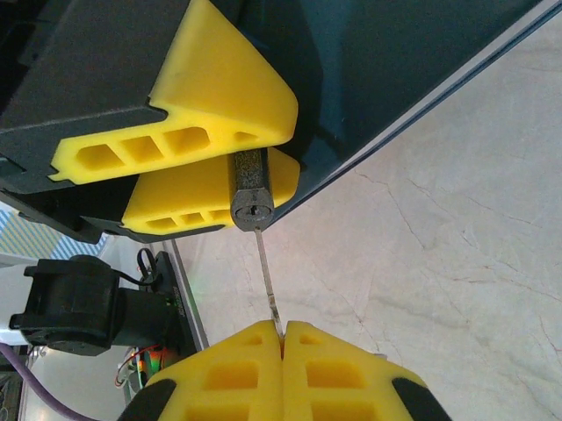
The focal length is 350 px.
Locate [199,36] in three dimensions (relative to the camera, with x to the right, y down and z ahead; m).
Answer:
(-0.019, -0.043, 0.083)

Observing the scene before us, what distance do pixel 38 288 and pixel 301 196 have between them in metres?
0.30

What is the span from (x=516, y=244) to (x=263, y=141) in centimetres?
17.2

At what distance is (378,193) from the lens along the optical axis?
266 mm

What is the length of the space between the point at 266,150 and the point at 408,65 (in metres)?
0.04

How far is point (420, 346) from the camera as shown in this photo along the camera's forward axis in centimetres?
20.9

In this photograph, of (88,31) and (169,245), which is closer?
(88,31)

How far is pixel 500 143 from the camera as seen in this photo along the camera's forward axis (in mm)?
213

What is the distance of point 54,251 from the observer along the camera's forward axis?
62.5 centimetres

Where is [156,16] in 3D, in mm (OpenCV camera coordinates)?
(-29, -48, 84)

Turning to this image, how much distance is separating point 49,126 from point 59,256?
26.33 inches

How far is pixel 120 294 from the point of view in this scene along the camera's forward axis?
0.37 meters

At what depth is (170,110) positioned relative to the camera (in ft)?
0.25

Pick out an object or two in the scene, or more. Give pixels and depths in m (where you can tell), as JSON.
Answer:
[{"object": "small dark padlock", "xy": [250, 188], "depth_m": 0.096}, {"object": "dark blue painted box", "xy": [395, 71], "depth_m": 0.082}, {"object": "thin key", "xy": [268, 279]}]

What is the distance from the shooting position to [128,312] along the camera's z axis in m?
0.36

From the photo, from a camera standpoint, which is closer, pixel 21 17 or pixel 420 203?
pixel 21 17

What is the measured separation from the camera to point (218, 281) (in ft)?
1.24

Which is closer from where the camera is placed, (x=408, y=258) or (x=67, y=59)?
(x=67, y=59)
